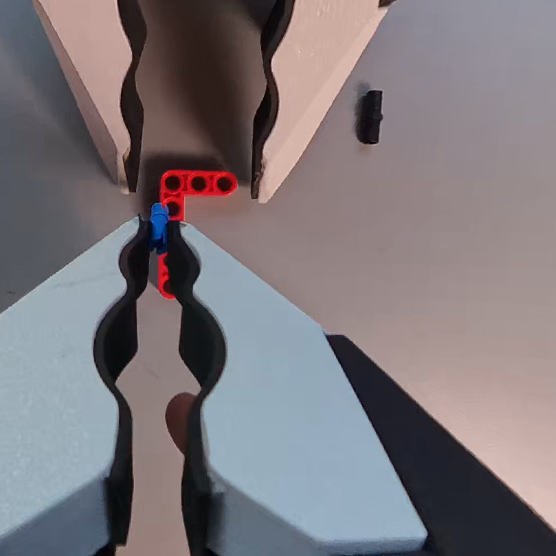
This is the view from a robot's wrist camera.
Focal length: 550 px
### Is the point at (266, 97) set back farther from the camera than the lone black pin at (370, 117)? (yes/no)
No

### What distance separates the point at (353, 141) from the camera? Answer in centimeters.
The camera is 18.6 cm from the point at (353, 141).

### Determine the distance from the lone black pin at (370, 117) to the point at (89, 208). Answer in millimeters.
Estimated: 92 mm.

